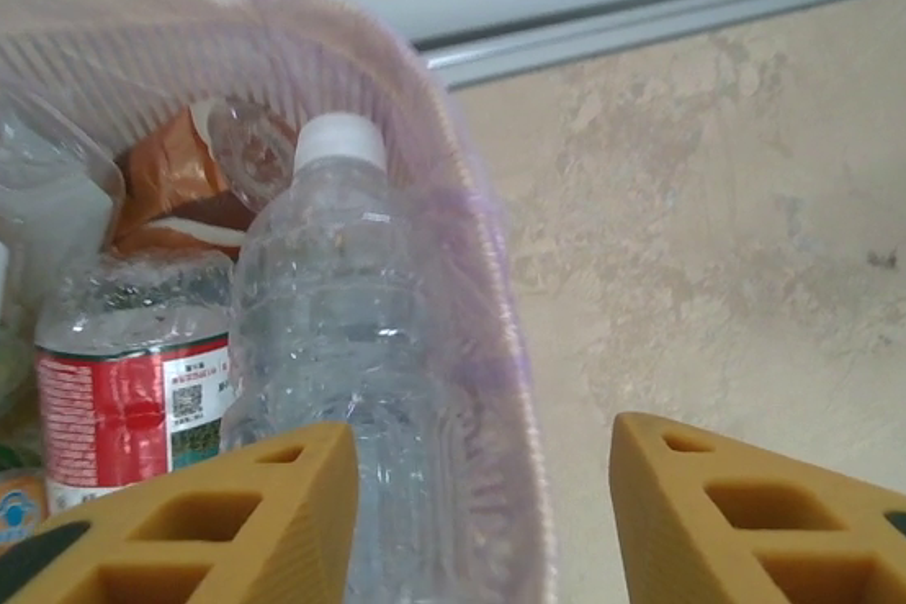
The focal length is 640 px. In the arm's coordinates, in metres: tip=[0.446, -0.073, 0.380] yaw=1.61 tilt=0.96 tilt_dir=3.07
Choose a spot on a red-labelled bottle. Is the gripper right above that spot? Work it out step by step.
Red-labelled bottle: at (128, 396)
Going straight down, the gripper lands at: (390, 525)
Gap right in the picture ≈ -0.087 m
Gap up in the picture ≈ 0.024 m
Picture right, in the arm's axes = (cos(yaw), sin(yaw)) = (cos(1.61), sin(1.61)) = (-0.039, 0.999)
Picture up, in the arm's axes = (-sin(yaw), cos(yaw)) = (-0.999, -0.039)
Move = gap right × picture right + gap up × picture up = -0.087 × (-0.039, 0.999) + 0.024 × (-0.999, -0.039) = (-0.021, -0.088) m
New position = tip + move = (0.446, -0.073) + (-0.021, -0.088) = (0.425, -0.161) m
Length of the move = √((-0.021)² + (-0.088)²) = 0.090 m
Lined up (within 0.02 m)? 0.090 ≥ 0.02, so no
